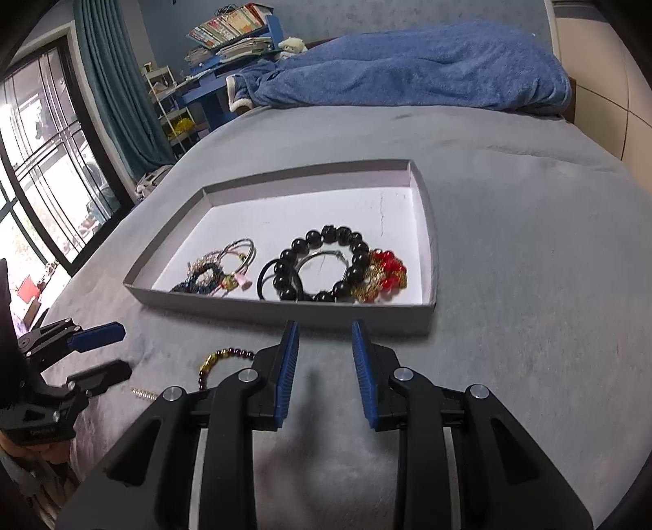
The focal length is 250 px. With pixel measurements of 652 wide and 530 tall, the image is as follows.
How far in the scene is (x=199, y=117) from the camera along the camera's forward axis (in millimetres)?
1707

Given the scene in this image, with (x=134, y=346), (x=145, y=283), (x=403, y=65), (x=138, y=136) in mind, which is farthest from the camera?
(x=138, y=136)

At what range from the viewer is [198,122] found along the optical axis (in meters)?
1.760

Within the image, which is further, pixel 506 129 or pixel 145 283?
pixel 506 129

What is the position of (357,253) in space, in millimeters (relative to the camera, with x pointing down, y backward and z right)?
(-11, -190, 26)

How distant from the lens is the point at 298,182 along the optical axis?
29.4 centimetres

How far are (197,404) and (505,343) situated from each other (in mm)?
173

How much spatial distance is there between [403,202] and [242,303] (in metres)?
0.188

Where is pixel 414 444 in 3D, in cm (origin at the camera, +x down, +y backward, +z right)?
(4.4, -4.8, 2.3)

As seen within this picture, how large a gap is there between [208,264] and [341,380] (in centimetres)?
16.5

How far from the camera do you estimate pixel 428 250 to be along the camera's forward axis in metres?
0.173

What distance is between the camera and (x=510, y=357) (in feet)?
0.391

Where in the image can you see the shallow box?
[285,314]

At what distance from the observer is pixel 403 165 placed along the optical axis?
0.822 feet

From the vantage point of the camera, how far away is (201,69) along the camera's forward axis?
1258mm

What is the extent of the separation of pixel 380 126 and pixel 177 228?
44.4cm

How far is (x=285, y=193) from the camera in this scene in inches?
12.12

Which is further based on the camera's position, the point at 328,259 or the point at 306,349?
the point at 328,259
